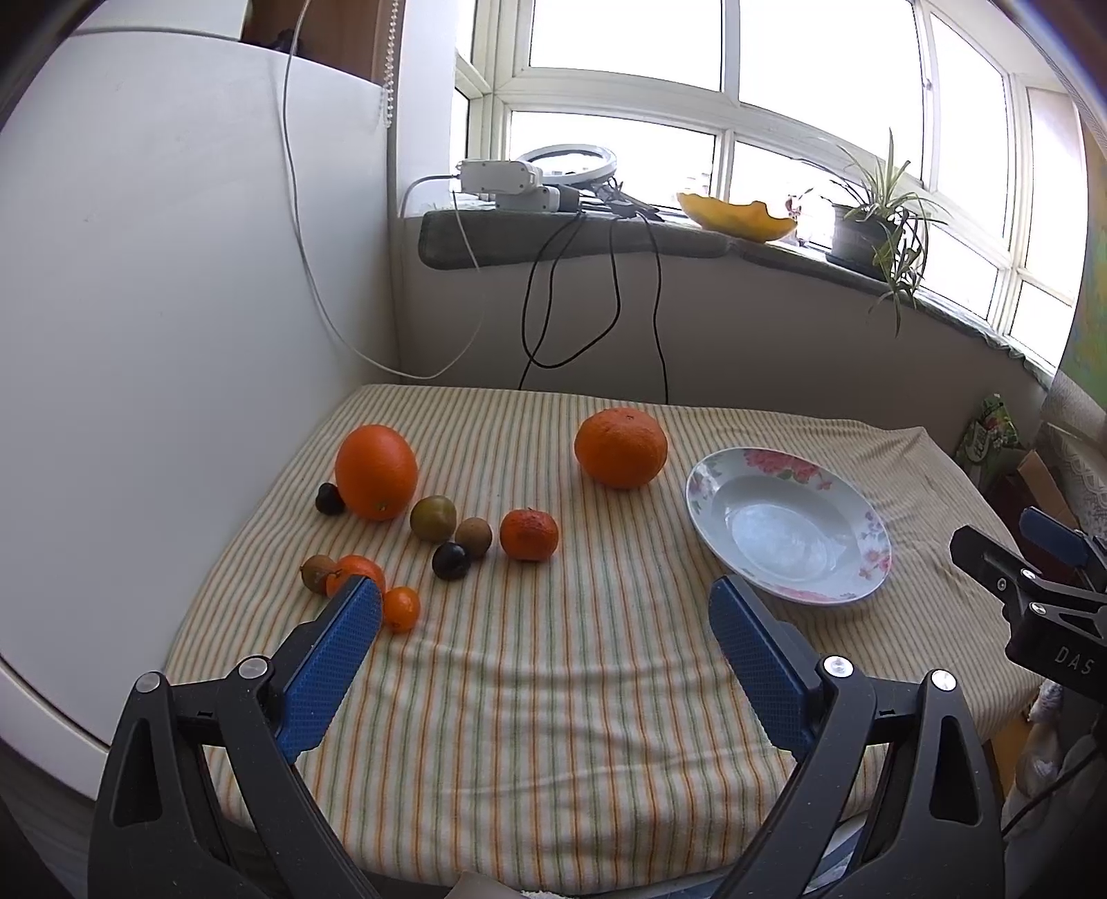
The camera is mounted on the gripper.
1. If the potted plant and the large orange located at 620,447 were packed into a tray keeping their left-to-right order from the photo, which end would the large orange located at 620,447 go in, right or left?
Left.
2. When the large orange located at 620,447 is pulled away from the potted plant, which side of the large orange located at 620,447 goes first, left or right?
Left.
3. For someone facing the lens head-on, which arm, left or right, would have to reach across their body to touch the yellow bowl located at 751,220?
Right.
